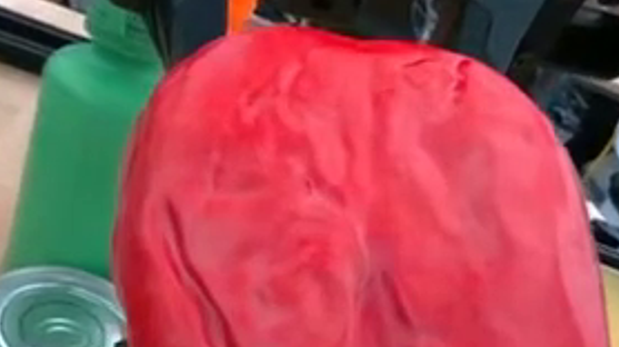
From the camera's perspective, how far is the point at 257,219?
90 millimetres

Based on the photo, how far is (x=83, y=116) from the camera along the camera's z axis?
34.7cm

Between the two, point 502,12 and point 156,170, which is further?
point 502,12

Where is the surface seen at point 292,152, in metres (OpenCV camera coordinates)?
(-0.002, -0.003, 0.094)

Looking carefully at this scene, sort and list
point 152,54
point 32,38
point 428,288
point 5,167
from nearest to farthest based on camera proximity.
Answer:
point 428,288
point 152,54
point 5,167
point 32,38

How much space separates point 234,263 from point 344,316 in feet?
0.05

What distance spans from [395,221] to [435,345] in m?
0.02

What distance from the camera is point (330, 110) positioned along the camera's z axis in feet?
0.32

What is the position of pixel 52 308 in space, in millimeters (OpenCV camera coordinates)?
(-128, 67, 348)

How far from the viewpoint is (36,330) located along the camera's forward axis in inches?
13.12

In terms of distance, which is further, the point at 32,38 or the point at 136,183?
the point at 32,38

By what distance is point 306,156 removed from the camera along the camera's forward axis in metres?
0.09

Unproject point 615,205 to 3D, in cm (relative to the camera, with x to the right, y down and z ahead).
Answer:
(85.6, 9.5, 207.1)

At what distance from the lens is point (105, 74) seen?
1.149 feet

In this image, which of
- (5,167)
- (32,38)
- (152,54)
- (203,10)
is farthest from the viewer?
(32,38)

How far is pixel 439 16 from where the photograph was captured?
18.7cm

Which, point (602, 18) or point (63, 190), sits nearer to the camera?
point (602, 18)

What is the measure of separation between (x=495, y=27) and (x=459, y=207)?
0.08 meters

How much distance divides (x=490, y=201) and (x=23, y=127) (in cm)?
51.6

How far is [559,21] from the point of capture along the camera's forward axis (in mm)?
176

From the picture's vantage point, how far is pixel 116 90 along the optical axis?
0.35 metres

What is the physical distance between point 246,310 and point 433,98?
3.9cm

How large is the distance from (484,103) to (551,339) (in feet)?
0.11
